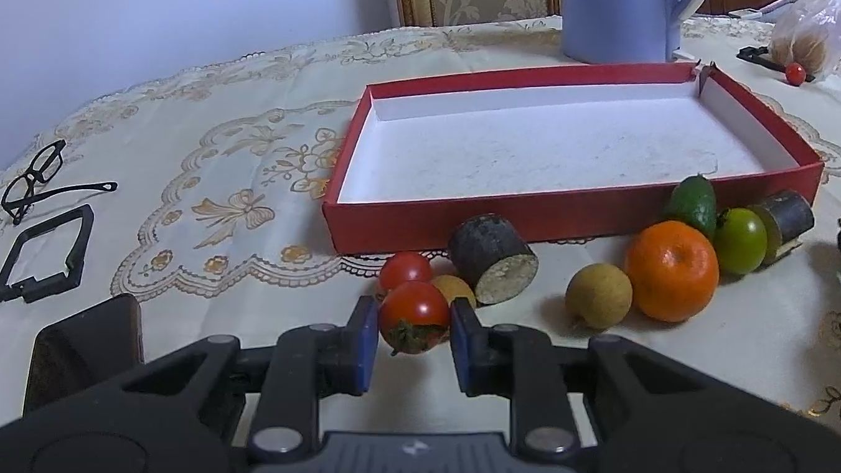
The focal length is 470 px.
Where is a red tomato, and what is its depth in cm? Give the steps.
Position in the image: (415, 310)
Edges: (412, 280), (415, 353)
Size in the image = √((415 - 412)² + (353 - 280)²) = 73 px
True size ≈ 2.4 cm
Depth = focal length · true size / size in the image = 470 · 2.4 / 73 = 15.5 cm
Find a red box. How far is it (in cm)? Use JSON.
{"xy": [436, 152], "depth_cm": 33.6}
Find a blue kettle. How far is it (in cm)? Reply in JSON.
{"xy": [626, 6], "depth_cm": 43.1}
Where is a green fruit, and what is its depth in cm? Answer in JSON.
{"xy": [740, 234], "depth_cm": 18.3}
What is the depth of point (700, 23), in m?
0.64
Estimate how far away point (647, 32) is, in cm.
44.0
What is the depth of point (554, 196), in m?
0.22
